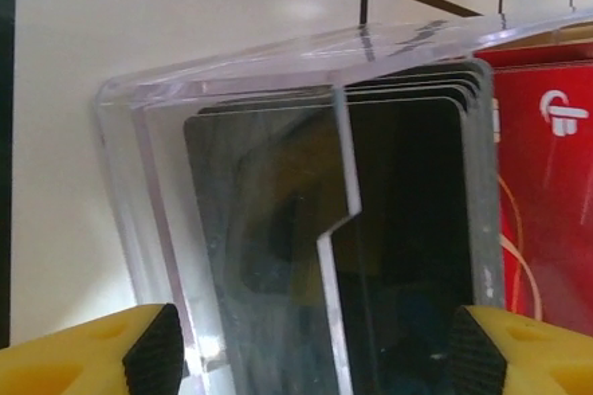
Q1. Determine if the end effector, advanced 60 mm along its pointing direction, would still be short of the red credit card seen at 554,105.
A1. no

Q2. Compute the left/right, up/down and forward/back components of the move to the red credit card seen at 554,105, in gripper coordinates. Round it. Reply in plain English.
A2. In the gripper's frame, the offset from the fingertips to the red credit card seen at 554,105 is 2 in to the right, 1 in up and 2 in forward.

